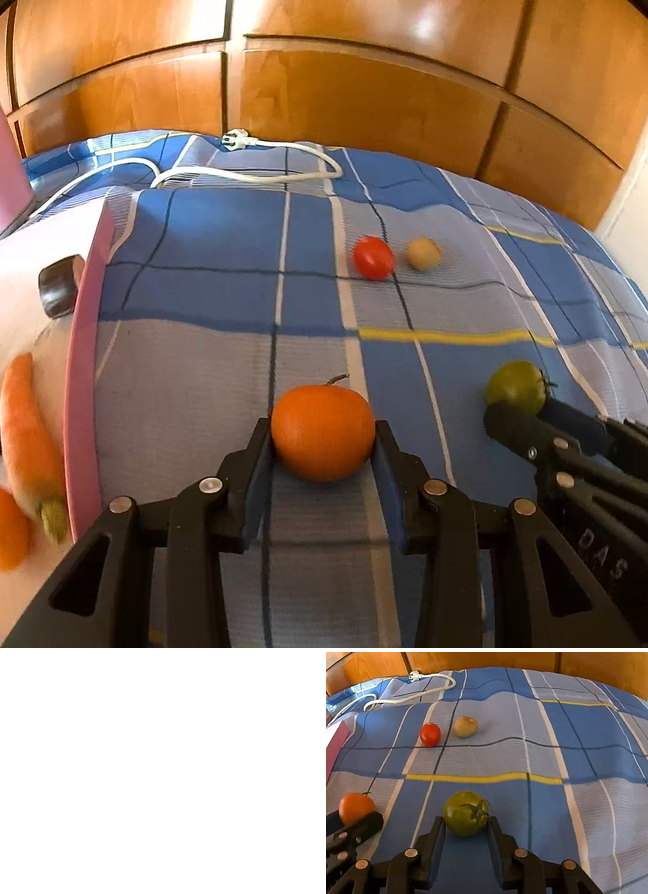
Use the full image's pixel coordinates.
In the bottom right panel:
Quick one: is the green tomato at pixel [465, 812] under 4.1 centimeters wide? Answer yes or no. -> yes
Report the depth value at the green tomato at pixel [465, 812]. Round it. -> I'd estimate 10 centimeters.
